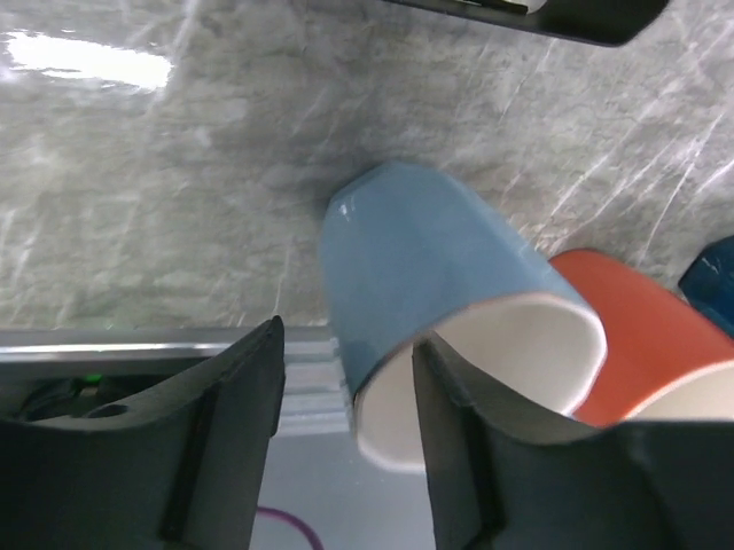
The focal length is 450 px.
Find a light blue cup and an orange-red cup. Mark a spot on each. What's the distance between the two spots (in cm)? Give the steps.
Light blue cup: at (419, 258), depth ~ 13.7 cm
Orange-red cup: at (669, 367), depth ~ 19.0 cm
Difference in the image plane ~ 12.2 cm
Depth difference = 19.0 - 13.7 = 5.3 cm
Total distance = sqrt(difference in the image plane**2 + depth difference**2) = sqrt(12.2**2 + 5.3**2) = 13.3 cm
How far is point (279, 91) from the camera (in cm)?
17.5
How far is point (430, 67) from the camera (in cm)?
18.3
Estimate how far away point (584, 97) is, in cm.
20.9
